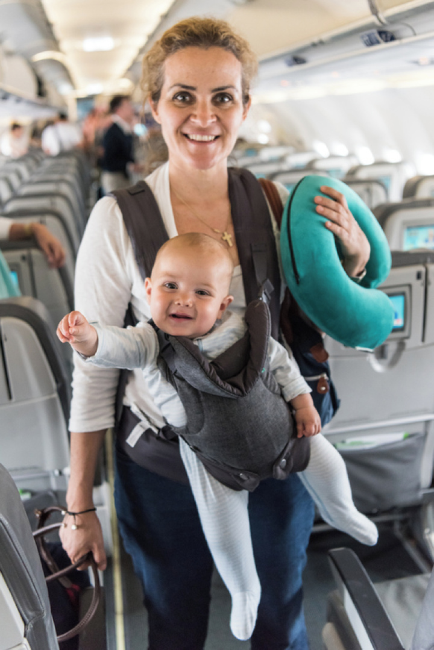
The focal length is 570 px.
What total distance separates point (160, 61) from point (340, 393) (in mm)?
1360

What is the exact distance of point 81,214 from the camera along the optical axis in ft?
19.4

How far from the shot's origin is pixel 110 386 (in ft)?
4.65

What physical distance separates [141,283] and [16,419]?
0.84m

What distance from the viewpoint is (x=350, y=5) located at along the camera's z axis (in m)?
4.15

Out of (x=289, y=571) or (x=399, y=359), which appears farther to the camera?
(x=399, y=359)

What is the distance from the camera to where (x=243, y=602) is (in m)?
1.37

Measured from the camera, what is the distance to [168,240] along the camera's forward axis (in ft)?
4.18

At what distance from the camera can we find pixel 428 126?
28.3ft

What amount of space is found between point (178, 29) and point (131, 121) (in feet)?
20.7

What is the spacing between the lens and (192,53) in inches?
49.1

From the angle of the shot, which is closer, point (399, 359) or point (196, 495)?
point (196, 495)

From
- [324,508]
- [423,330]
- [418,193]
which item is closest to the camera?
[324,508]

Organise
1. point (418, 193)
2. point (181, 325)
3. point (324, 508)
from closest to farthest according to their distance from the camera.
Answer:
1. point (181, 325)
2. point (324, 508)
3. point (418, 193)

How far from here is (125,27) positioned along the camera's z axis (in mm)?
9727

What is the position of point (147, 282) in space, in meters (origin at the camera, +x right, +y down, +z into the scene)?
(-0.15, -0.09, 1.24)

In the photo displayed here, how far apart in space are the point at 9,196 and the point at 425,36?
4027 mm

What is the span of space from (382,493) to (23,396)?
1431 mm

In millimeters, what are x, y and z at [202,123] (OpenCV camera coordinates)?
(-31, -439, 1237)

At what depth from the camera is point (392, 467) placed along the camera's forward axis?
227 cm

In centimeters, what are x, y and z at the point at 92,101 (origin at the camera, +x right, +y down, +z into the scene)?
(-659, -1185, 3016)

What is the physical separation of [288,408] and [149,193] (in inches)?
23.8

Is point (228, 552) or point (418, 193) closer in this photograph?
point (228, 552)
